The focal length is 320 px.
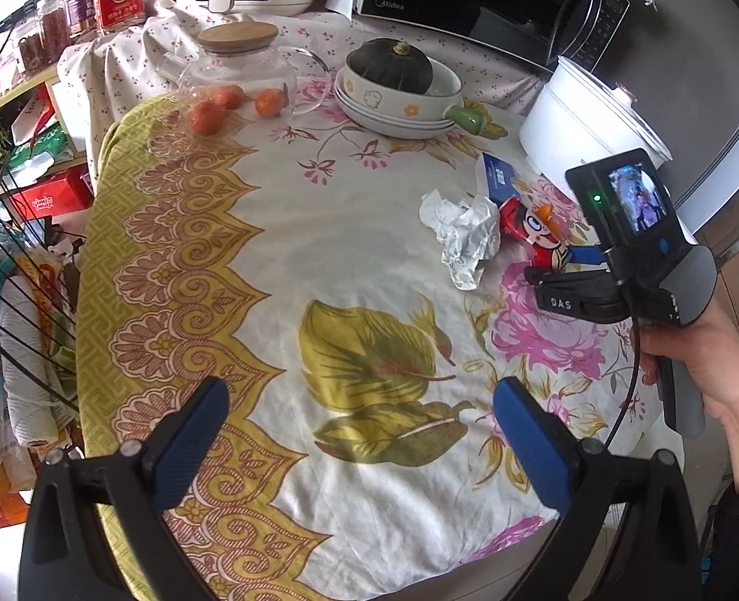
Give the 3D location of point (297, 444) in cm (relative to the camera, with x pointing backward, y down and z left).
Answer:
(-19.0, 9.5, 4.7)

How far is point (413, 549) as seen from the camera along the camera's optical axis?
6.68 inches

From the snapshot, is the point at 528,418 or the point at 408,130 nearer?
the point at 528,418

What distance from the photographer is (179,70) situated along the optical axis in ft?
0.978

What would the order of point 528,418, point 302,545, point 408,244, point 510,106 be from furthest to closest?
point 510,106 > point 408,244 > point 302,545 > point 528,418

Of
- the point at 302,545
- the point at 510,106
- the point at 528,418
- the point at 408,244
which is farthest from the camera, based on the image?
the point at 510,106

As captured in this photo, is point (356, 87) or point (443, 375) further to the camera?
point (356, 87)

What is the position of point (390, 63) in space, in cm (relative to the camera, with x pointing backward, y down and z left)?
(-27.8, -26.2, -2.6)

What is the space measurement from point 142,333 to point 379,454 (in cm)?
19.4

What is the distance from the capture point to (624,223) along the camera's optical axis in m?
0.139

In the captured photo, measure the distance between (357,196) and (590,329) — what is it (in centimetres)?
29.4

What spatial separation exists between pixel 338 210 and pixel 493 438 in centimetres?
24.0

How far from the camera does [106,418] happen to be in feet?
0.509

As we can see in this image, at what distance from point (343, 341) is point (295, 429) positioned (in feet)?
0.240

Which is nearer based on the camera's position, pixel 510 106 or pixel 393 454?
pixel 393 454

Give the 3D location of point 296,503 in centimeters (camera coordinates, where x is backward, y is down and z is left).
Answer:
(-17.1, 13.3, 4.7)

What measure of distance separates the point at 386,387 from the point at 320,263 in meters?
0.111

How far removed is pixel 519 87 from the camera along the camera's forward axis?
17.71 inches

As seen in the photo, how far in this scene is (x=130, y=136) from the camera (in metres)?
0.264

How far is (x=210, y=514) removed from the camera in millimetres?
152

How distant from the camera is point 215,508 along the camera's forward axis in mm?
155

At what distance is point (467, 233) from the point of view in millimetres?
253

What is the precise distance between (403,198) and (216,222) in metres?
0.184
